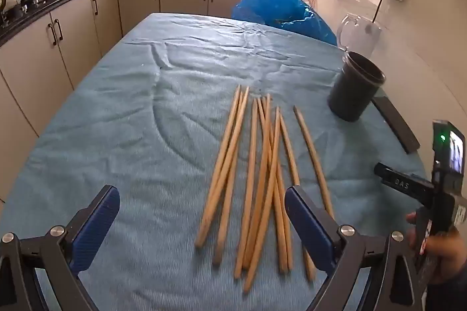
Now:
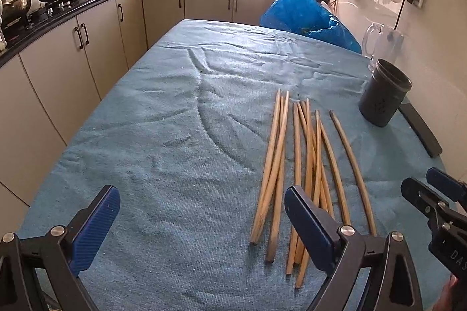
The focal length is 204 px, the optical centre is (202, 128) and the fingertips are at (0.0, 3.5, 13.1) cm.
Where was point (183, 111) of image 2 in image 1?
[138, 110]
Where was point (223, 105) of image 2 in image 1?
[179, 103]
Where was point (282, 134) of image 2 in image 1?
[237, 132]
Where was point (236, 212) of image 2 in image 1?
[184, 214]
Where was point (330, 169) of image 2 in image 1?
[288, 169]
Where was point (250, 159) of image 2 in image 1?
[200, 159]
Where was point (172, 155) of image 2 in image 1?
[124, 156]
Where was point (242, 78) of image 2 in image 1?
[202, 73]
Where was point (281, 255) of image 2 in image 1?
[229, 259]
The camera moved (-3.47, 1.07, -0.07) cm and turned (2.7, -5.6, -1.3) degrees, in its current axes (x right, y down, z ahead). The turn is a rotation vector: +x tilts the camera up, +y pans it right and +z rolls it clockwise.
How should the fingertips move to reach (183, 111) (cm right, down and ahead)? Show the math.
Match in image 1: (138, 110)
Lens distortion: too large to triangulate
Depth ~ 27.7 cm
Right of the camera ~ -2.7 cm
Down from the camera ~ -2.4 cm
Offset = (right, down, depth) - fingertips = (-2.7, -2.4, 27.7) - (0.0, 3.5, 13.1) = (-2.7, -5.9, 14.6) cm
Between the fingers? no
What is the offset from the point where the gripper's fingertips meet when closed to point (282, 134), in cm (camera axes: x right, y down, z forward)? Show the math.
Match in image 1: (237, 132)
Lens distortion: too large to triangulate
Depth ~ 23.9 cm
Right of the camera ~ 9.9 cm
Down from the camera ~ 0.7 cm
Offset = (right, down, depth) - fingertips = (9.9, 0.7, 23.9) - (0.0, 3.5, 13.1) = (9.9, -2.8, 10.8) cm
Between the fingers? no
